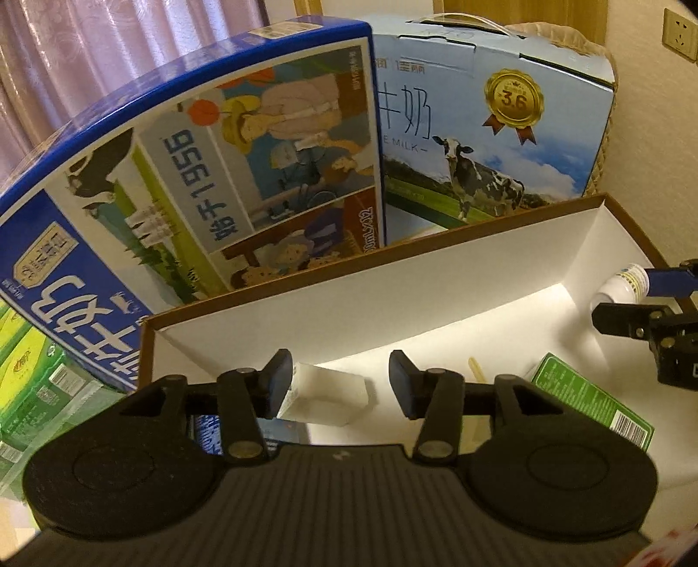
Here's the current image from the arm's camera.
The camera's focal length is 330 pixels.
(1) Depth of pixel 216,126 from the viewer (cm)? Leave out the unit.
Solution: 14.0
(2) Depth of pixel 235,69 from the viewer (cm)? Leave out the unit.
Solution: 12.3
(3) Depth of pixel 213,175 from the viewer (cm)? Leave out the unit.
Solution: 15.9
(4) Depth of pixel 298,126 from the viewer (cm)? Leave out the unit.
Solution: 16.0
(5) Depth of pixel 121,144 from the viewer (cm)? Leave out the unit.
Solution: 12.1
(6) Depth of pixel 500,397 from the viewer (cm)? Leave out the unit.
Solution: 7.9
